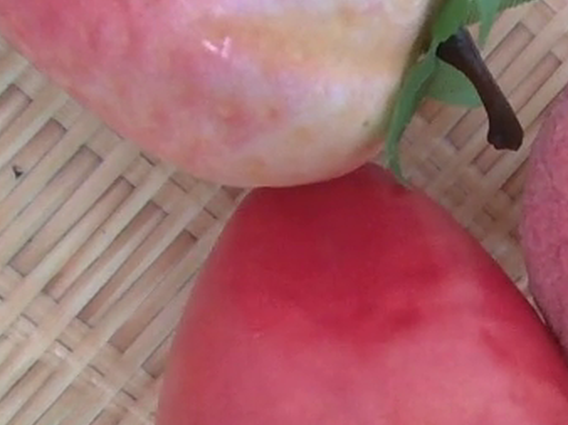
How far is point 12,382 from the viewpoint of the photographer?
0.362 feet

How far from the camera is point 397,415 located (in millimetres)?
71

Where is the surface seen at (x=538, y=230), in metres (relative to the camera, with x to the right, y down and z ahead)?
(0.033, 0.002, 0.081)

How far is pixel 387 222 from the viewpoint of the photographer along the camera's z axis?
0.088 metres

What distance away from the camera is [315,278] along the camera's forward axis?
0.083 meters

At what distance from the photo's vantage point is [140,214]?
11.3 cm

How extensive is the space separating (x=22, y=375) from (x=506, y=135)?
0.085 metres

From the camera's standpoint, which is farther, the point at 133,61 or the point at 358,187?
the point at 358,187

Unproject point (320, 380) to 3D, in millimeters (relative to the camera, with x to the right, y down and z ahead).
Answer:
(4, 19, 74)

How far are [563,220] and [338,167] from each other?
0.028 meters

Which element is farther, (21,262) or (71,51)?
(21,262)

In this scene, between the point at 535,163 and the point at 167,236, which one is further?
the point at 167,236

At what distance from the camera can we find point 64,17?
0.074 m

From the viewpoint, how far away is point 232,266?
0.293 ft

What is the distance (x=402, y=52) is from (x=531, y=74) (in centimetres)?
4.7

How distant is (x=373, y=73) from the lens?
2.87 inches

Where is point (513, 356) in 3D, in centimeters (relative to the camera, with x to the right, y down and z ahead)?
(2.8, 1.7, 7.6)

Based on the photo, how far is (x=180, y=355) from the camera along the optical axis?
0.088 metres

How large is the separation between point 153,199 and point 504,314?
61 millimetres

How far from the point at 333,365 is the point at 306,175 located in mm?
23
